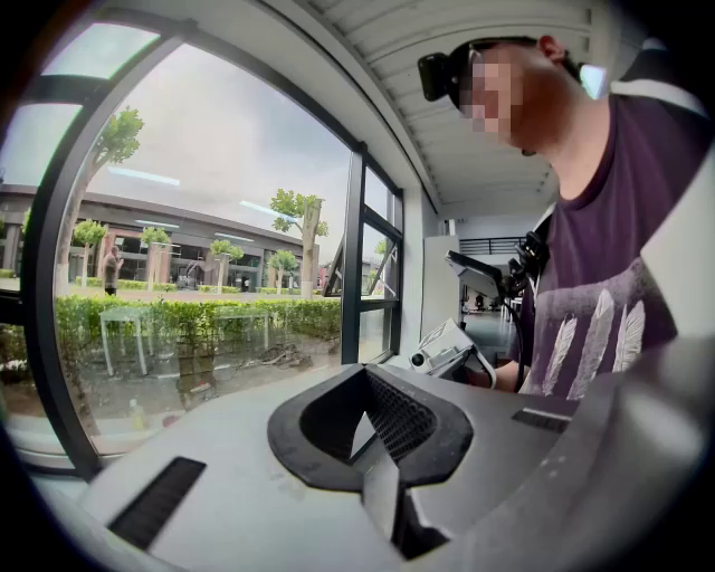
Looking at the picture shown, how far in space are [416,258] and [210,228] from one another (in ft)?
5.806

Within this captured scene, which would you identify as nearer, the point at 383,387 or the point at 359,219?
the point at 383,387

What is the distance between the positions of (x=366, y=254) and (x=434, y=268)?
76.9cm

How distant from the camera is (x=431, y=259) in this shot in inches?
67.88

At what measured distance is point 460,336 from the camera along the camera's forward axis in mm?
186

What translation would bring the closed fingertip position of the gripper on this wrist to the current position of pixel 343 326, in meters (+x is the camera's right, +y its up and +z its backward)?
(-0.136, -0.252, -1.096)

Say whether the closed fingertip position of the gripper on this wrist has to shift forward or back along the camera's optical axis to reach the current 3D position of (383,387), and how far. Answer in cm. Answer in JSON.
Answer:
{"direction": "back", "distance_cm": 2.5}

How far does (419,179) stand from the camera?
1.745 meters

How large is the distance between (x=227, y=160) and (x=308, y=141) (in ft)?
1.942

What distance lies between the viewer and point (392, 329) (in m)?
1.881

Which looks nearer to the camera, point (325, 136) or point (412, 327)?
point (325, 136)

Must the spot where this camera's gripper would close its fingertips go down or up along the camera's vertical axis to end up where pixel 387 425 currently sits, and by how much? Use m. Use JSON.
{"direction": "down", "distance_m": 0.029}

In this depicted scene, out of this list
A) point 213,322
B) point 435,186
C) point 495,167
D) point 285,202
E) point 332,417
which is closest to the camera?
point 332,417

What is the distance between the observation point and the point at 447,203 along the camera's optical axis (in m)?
2.506

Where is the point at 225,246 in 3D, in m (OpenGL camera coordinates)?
(-0.668, 0.191, -0.686)

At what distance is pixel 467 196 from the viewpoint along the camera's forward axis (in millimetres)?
2180

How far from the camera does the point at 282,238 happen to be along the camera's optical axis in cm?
93.0

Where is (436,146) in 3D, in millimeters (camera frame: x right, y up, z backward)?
(801, 1479, -1413)

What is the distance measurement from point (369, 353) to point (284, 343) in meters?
0.903

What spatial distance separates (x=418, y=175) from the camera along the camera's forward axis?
1708 mm

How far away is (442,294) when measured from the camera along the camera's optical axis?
5.371ft

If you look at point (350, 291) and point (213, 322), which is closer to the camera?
point (213, 322)

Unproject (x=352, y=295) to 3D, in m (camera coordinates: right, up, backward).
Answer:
(-0.061, -0.074, -1.180)

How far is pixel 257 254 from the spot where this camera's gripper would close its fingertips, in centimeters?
94.2

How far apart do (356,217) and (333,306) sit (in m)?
0.688

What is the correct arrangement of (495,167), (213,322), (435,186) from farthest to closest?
(435,186)
(495,167)
(213,322)

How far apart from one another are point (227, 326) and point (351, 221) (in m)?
1.032
